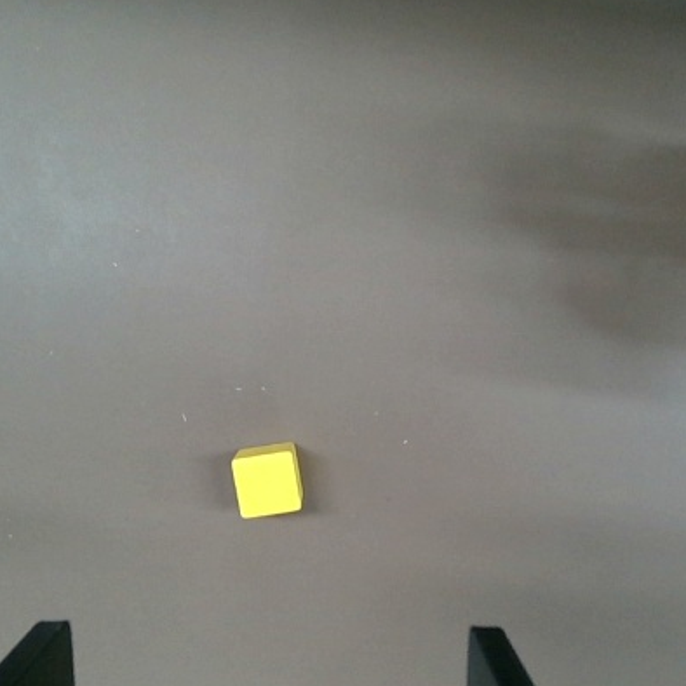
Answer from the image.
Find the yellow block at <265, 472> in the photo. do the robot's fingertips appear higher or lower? Lower.
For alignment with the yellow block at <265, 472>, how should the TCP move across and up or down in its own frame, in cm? Left: 3.0 centimeters, down: 4.4 centimeters.
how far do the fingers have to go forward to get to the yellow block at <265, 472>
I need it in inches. About 14.8 inches.
